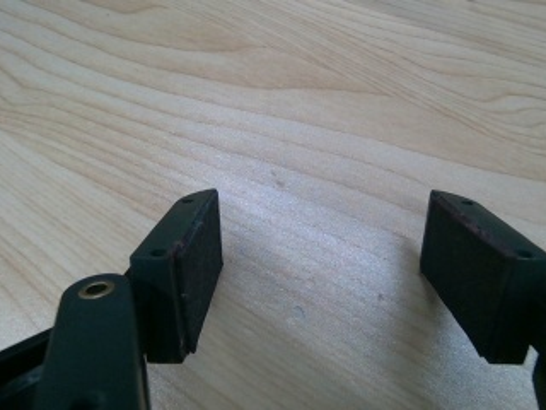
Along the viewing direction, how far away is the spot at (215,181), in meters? 0.130 meters.
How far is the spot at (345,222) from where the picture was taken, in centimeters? 12.0 centimeters.
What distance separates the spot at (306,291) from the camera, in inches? 4.4 inches.
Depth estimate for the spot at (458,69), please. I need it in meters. 0.149 meters.
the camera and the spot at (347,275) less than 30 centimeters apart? Yes.
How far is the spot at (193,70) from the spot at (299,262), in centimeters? 9.4 centimeters.
